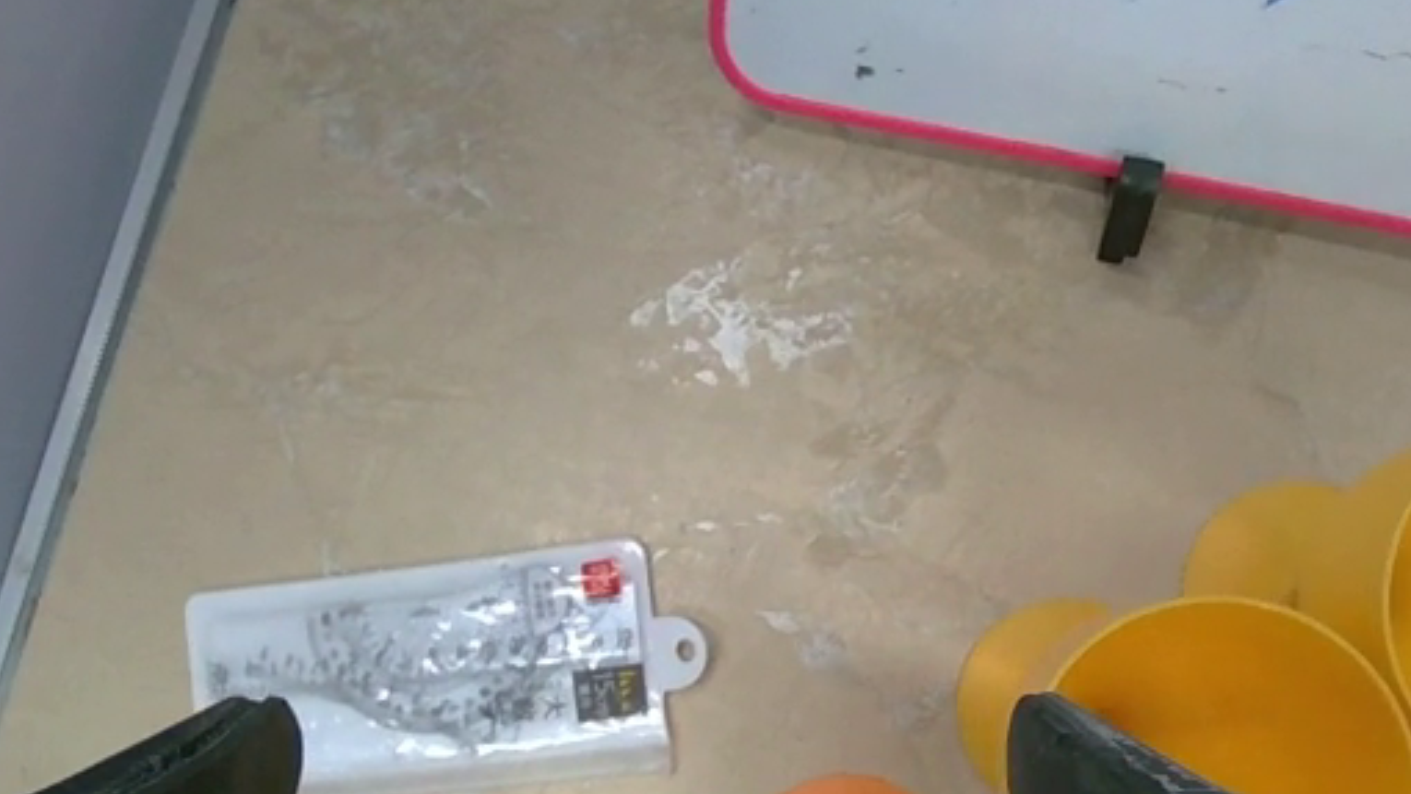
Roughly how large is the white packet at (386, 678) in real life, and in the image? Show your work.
Actual size ~ 19.1 cm
Edges: (191, 697), (709, 649)
Apparent size = sqrt((709 - 191)**2 + (697 - 649)**2) = 520 px
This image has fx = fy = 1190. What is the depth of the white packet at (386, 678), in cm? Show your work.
Distance from the camera = focal length * actual size / apparent size = 1190 * 19.1 / 520 = 43.7 cm
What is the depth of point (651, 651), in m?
0.42
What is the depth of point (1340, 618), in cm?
26.0
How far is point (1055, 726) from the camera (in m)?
0.13
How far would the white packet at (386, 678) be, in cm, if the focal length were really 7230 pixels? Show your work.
Distance from the camera = focal length * actual size / apparent size = 7230 * 19.1 / 520 = 265.6 cm
